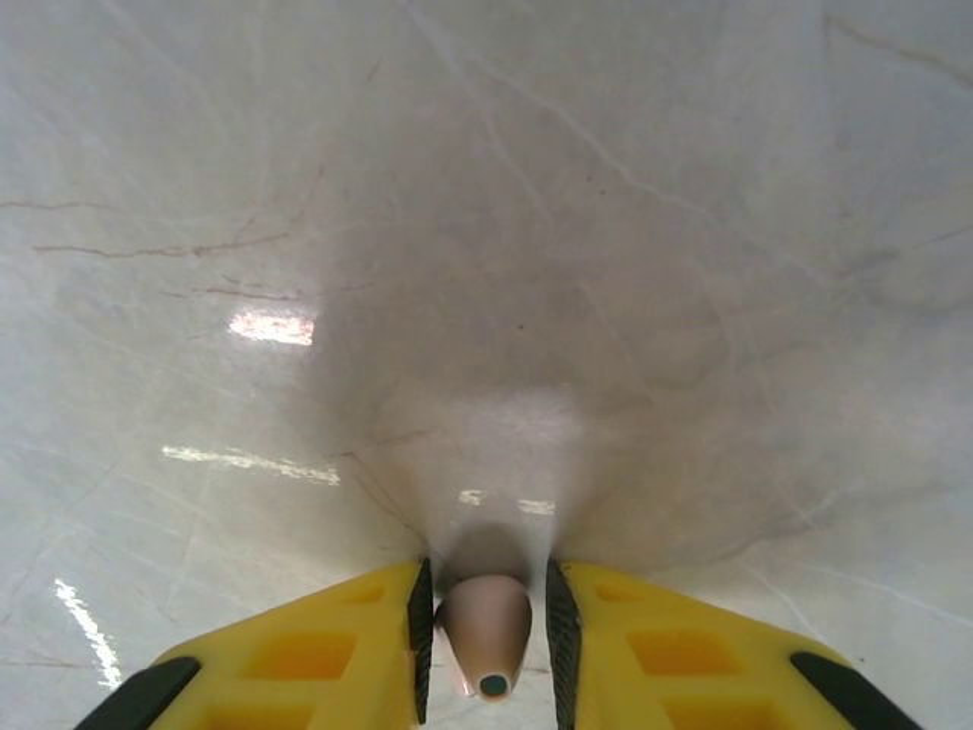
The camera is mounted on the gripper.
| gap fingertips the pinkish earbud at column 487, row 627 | 0.4 in |
